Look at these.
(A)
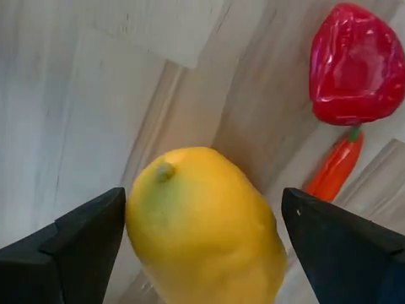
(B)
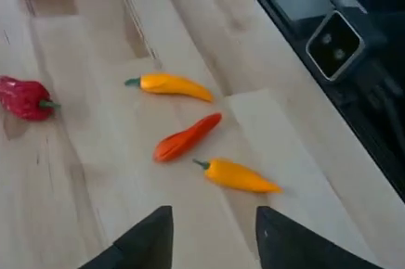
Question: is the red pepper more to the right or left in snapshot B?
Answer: Left.

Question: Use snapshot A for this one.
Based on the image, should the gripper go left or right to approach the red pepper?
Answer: Right.

